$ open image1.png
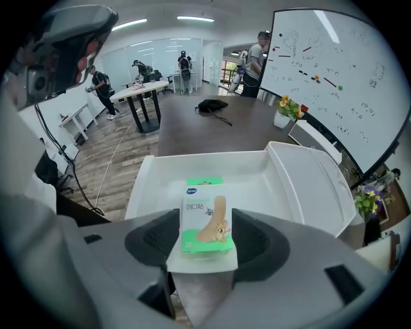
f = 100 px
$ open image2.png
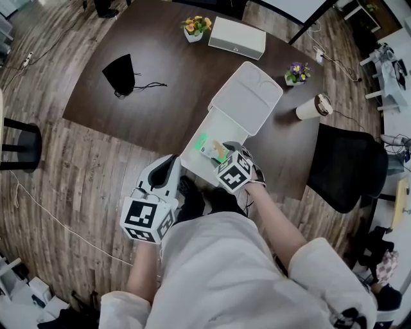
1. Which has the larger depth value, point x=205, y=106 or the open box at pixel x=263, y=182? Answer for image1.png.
point x=205, y=106
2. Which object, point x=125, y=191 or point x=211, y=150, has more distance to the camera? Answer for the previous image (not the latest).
point x=125, y=191
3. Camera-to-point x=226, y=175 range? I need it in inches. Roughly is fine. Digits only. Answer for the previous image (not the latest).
8
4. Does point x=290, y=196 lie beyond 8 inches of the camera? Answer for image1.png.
No.
